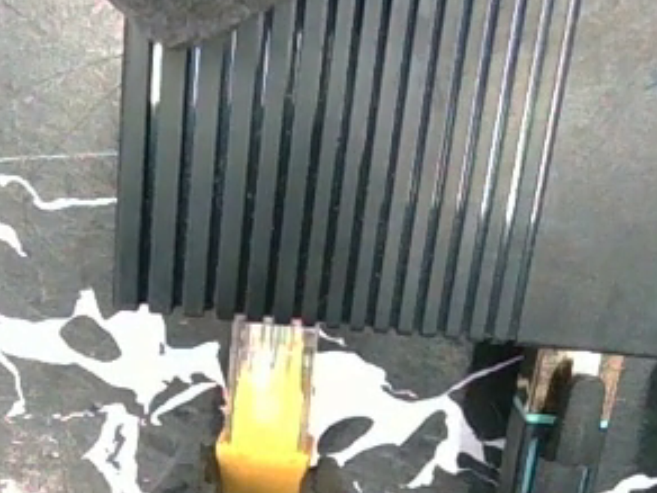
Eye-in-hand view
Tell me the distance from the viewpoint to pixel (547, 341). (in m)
It's 0.123 m away.

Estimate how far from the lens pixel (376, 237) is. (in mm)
Somewhere near 121 mm.

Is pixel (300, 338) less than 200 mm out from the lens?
Yes

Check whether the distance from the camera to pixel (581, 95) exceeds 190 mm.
No

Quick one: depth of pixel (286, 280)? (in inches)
Its depth is about 4.8 in.

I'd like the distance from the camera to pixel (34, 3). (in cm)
Depth: 13.8 cm.

